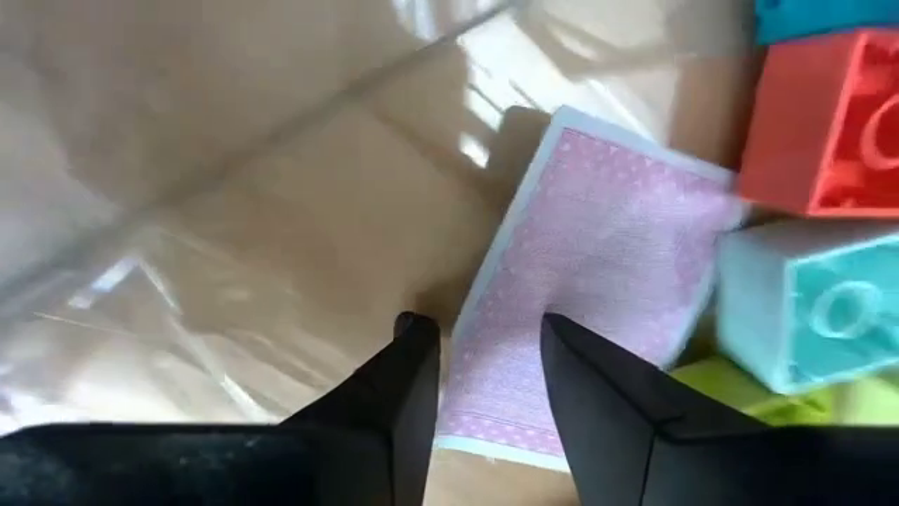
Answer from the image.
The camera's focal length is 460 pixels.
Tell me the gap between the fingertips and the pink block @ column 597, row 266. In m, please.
0.030
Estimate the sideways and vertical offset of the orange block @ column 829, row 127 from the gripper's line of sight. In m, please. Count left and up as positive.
(-0.057, 0.050)
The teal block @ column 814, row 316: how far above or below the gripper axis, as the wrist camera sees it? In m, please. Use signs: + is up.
0.009
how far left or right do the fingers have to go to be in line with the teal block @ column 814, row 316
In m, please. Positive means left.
-0.069
